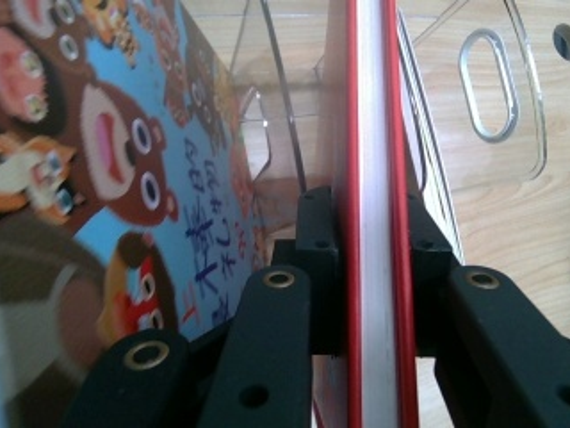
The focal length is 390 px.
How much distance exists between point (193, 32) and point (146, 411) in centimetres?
22.4

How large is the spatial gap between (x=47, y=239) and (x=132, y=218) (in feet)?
0.111

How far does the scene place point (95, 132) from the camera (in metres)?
0.107

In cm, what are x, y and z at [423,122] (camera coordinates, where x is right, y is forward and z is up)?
(8.6, 23.5, 5.7)

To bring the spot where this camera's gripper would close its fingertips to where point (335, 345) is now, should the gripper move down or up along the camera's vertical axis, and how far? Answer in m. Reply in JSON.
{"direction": "down", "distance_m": 0.028}

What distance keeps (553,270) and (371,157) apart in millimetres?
436

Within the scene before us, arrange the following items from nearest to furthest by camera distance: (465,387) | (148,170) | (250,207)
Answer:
(465,387), (148,170), (250,207)

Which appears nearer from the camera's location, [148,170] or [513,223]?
[148,170]

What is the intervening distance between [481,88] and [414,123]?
0.788ft

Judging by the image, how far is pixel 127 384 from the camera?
56 mm

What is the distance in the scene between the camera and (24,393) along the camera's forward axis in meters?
0.072

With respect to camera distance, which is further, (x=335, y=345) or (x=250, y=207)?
(x=250, y=207)

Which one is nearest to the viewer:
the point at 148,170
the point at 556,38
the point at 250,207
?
the point at 148,170

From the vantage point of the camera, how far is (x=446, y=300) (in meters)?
0.076

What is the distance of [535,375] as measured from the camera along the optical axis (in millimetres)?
49

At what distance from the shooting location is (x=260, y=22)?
0.227 meters

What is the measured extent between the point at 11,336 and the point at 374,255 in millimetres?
68

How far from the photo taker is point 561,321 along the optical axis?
0.402m

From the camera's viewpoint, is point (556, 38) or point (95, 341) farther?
point (556, 38)

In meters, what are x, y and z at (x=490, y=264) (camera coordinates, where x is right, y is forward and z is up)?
(0.214, 0.385, -0.053)

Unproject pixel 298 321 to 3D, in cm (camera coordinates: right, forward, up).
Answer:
(0.2, 6.4, -1.8)

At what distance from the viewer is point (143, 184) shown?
12.8 centimetres

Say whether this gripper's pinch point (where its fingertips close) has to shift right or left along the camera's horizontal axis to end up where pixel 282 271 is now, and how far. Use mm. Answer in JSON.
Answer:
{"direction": "left", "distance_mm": 20}

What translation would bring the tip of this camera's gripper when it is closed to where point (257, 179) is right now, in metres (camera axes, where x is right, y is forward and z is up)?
(-0.041, 0.215, 0.031)

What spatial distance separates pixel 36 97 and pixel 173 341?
6.4 cm

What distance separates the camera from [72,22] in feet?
0.351

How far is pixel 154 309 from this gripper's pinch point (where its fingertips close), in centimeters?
6.4
